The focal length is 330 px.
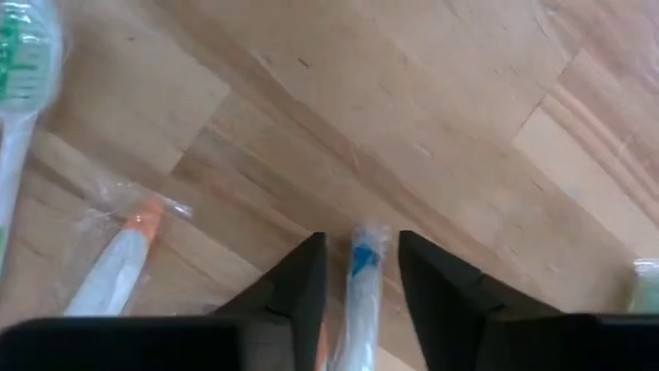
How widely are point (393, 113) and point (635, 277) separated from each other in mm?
119

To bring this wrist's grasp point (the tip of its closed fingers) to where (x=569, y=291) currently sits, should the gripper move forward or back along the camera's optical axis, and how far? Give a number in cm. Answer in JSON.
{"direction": "forward", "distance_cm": 1.9}

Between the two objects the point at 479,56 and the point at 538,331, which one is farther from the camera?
the point at 479,56

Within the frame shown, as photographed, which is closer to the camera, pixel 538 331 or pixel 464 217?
pixel 538 331

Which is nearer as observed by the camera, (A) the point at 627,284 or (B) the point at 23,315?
(B) the point at 23,315

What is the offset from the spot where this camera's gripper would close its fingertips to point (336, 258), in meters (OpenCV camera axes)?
(-0.011, 0.007, 0.006)

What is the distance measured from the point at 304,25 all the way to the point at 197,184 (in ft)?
0.20

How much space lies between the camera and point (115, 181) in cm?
10.2

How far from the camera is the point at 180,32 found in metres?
0.10

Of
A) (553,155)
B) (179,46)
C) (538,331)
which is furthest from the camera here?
(553,155)

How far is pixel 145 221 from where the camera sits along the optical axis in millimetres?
105

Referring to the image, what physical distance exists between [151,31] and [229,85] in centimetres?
2.7

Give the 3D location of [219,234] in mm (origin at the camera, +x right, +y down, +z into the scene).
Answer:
(-38, 16, 109)

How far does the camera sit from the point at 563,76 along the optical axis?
0.12 meters

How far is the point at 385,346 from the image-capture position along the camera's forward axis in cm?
12.1

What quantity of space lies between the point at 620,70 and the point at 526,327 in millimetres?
125

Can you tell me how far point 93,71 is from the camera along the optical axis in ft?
0.32

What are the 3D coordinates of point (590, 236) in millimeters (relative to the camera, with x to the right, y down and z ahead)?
(98, 20, 127)

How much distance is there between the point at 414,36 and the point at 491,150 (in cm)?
4.8

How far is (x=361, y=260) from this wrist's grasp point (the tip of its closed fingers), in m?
0.01

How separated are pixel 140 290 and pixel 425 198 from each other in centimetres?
10.0

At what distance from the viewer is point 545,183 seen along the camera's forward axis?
12.2 cm

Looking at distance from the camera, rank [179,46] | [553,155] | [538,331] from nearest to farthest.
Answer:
1. [538,331]
2. [179,46]
3. [553,155]

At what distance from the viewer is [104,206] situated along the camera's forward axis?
10.3 cm

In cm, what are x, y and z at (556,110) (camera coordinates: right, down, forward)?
(8.0, -2.7, 12.0)

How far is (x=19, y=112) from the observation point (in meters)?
0.10

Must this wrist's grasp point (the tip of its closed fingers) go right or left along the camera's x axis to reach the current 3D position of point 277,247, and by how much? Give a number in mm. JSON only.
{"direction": "left", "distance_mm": 30}
